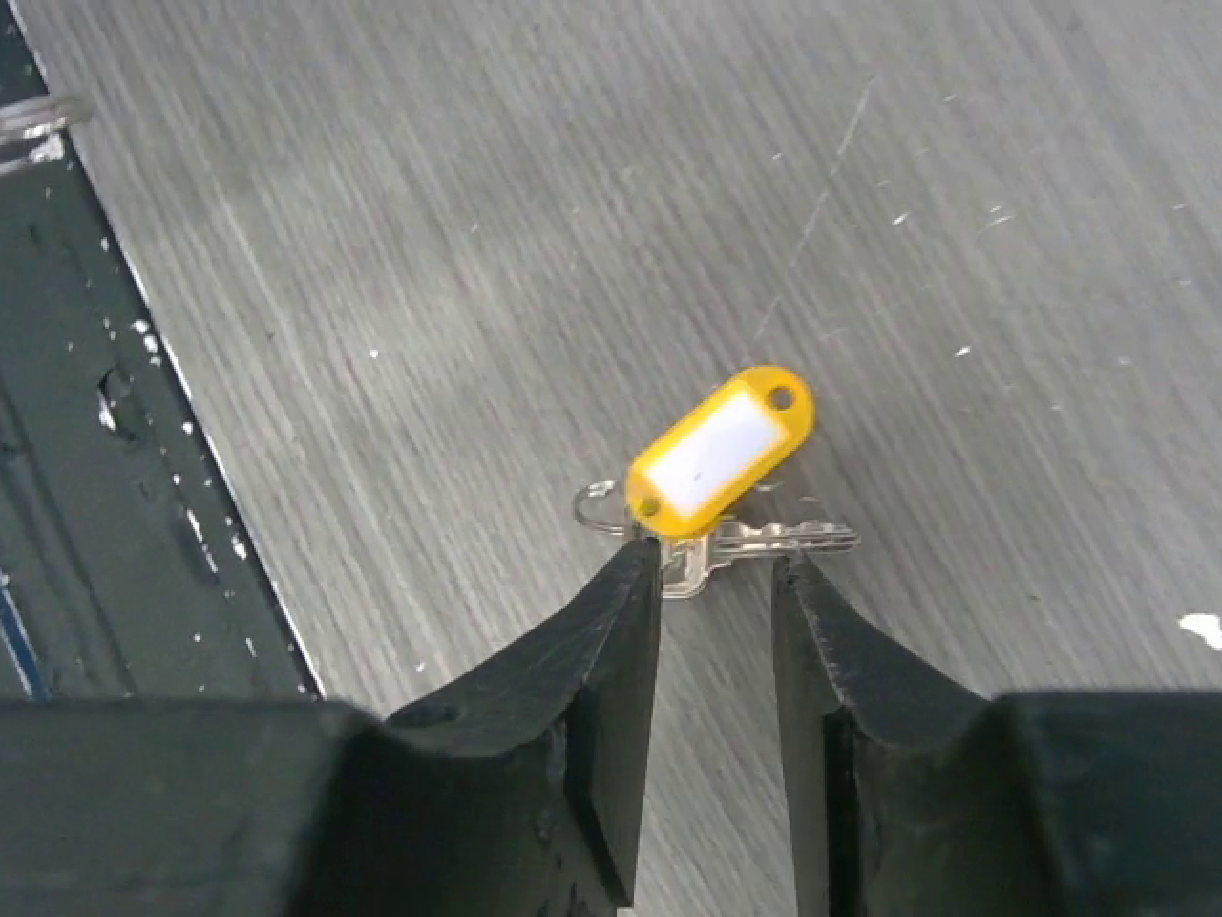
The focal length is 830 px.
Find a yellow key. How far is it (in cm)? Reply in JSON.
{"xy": [724, 447], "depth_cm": 19.0}
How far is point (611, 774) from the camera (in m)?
0.093
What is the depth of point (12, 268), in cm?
20.6
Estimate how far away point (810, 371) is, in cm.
19.4
